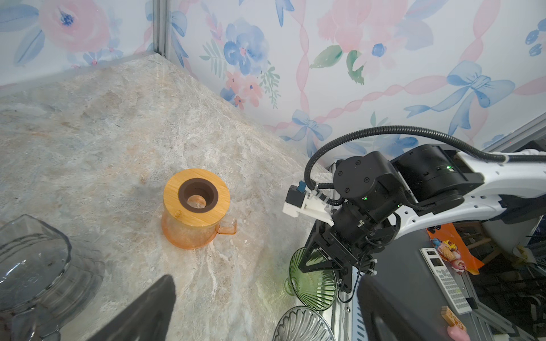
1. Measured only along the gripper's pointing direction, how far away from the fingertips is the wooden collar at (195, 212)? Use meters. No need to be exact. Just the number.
0.17
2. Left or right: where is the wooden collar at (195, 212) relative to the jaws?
left
